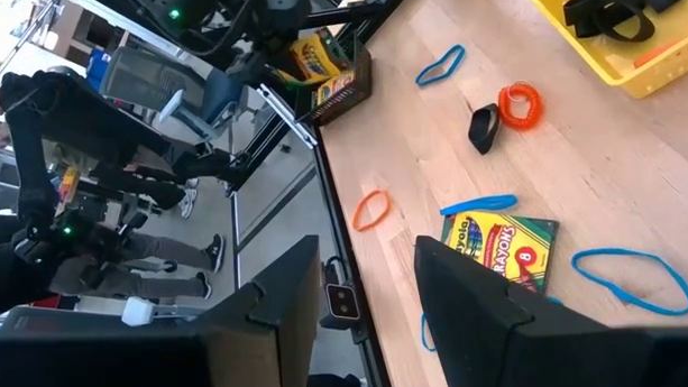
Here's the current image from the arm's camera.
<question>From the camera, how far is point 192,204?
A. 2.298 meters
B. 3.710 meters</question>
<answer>B.</answer>
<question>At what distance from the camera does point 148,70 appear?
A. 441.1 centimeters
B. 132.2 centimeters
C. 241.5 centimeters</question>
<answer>C.</answer>
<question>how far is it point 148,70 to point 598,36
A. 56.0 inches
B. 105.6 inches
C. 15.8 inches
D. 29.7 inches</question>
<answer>B.</answer>
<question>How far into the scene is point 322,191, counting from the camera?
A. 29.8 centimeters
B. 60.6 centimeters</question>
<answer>B.</answer>
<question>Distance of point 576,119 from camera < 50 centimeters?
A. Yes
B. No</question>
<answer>A.</answer>
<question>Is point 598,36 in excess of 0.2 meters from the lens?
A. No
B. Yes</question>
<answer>B.</answer>
